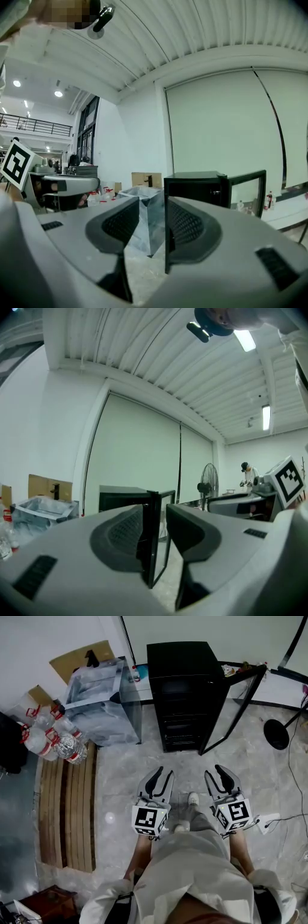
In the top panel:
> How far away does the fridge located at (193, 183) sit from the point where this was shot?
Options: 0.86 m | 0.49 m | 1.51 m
0.49 m
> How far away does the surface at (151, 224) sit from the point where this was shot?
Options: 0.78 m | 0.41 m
0.78 m
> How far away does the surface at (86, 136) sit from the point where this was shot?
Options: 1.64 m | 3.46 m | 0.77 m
3.46 m
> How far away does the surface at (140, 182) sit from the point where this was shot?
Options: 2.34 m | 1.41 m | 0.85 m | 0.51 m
1.41 m
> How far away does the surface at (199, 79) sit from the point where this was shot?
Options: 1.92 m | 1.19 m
1.19 m
